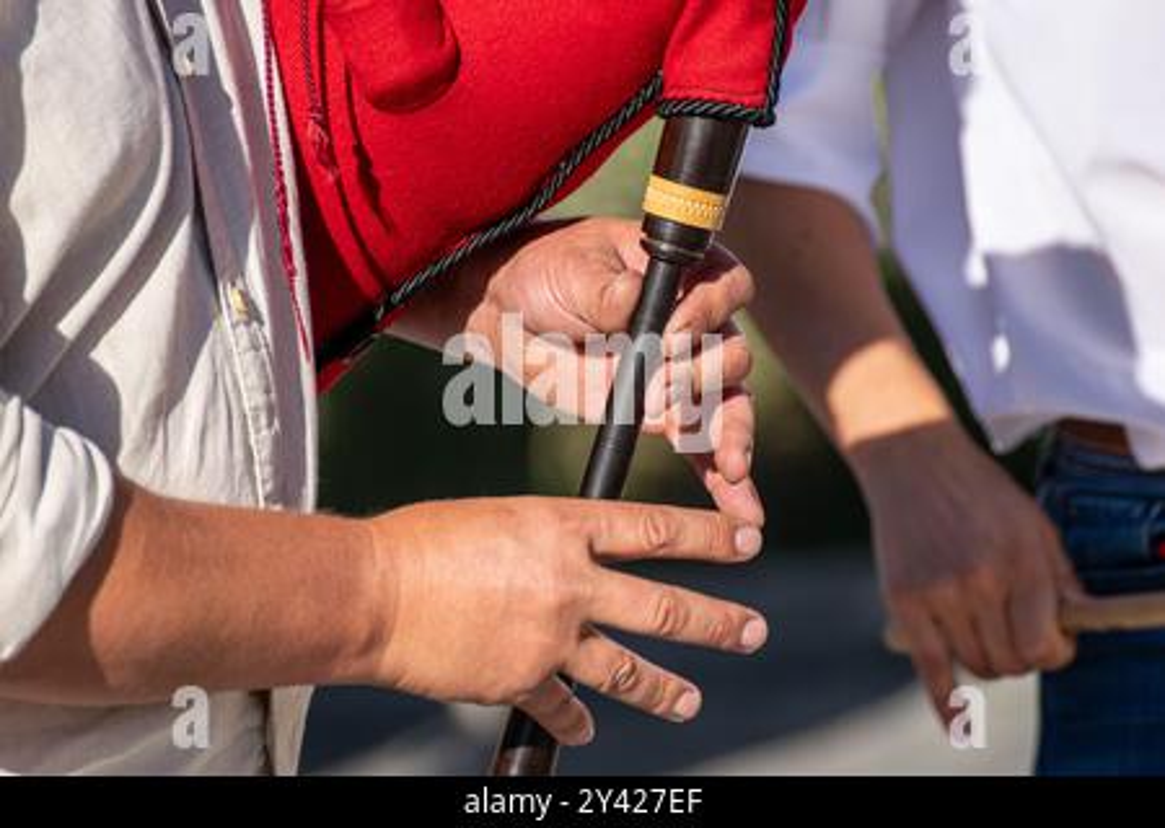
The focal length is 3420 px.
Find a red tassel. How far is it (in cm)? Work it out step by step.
Location: (322, 146)
Endpoints: (314, 112), (335, 182)
Span in pixels = √((335 − 314)² + (182 − 112)²) = 73 px
Real span ≈ 3.5 cm
Depth = focal length × real span / span in pixels = 3420 × 3.5 / 73 = 164.0 cm
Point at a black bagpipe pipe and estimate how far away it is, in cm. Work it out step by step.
Location: (674, 257)
Endpoints: (513, 774), (710, 122)
Span in pixels = √((710 − 513)² + (774 − 122)²) = 681 px
Real span ≈ 33.3 cm
Depth = focal length × real span / span in pixels = 3420 × 33.3 / 681 = 167.2 cm
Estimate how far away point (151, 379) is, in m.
1.564
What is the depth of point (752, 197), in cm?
220.4
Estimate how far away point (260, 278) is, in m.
1.623
